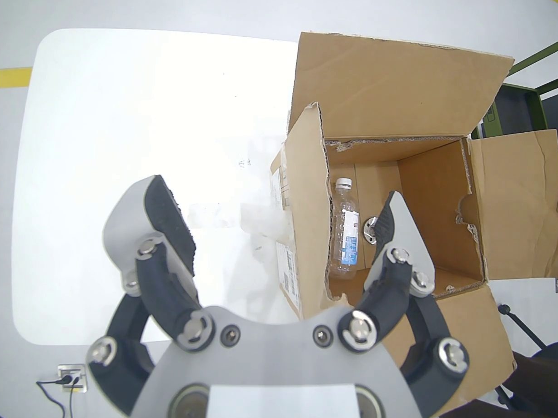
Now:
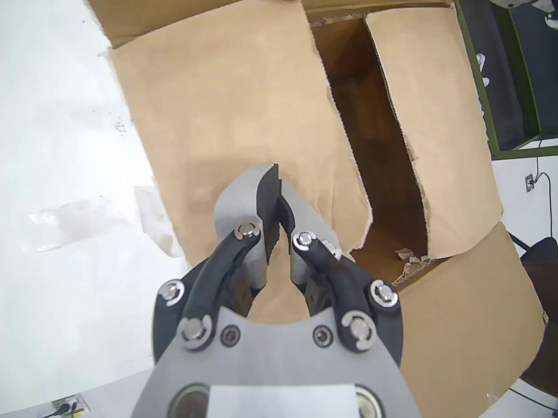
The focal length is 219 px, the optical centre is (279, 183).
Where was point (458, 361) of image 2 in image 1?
hidden
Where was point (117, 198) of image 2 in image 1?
[228, 207]
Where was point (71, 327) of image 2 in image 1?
hidden
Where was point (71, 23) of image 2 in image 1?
[229, 96]
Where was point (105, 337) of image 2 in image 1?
hidden
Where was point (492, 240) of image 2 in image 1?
[478, 295]
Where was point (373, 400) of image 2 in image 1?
on the gripper
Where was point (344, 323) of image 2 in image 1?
on the gripper
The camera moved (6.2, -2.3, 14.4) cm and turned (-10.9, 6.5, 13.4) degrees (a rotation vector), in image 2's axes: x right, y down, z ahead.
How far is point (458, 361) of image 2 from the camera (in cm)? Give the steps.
Match in image 1: hidden, so can't triangulate
Depth by eye: about 16.8 cm
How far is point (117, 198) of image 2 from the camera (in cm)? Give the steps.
Match in image 1: (228, 207)
Lens distortion: too large to triangulate
Depth by eye: about 26.1 cm
